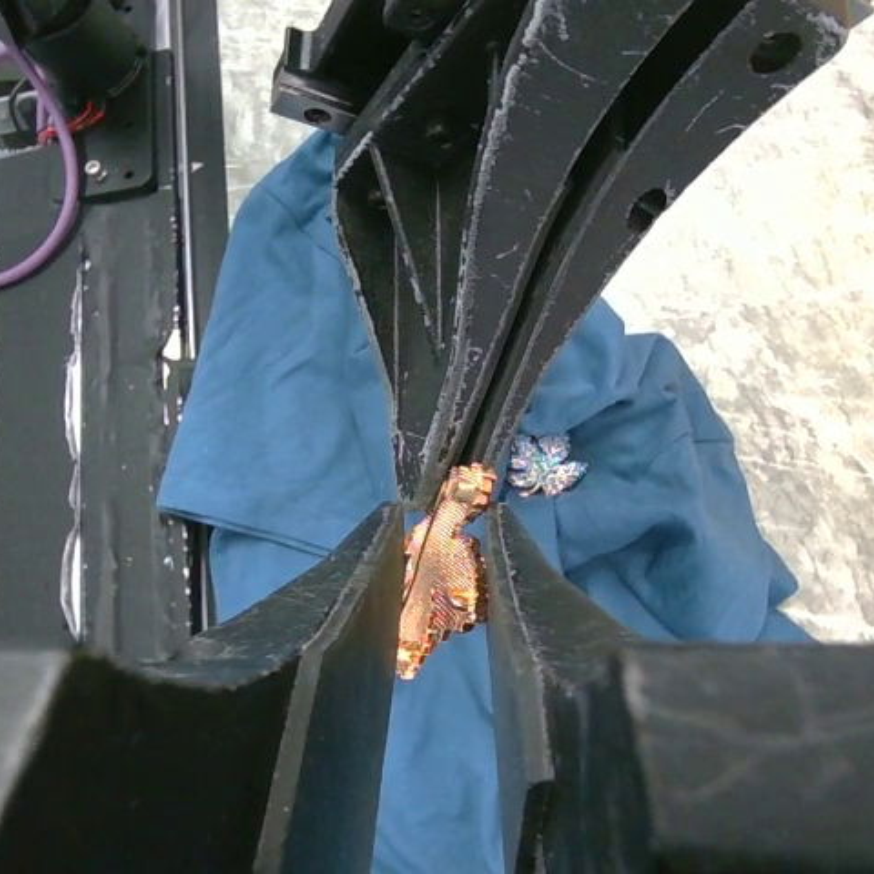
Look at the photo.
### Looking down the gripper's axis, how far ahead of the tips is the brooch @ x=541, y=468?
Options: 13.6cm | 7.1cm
13.6cm

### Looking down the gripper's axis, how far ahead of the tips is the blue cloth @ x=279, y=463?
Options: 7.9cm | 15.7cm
15.7cm

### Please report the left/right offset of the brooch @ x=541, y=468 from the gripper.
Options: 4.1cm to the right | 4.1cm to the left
4.1cm to the right

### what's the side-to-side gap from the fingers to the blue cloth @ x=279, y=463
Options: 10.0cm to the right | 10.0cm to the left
10.0cm to the left

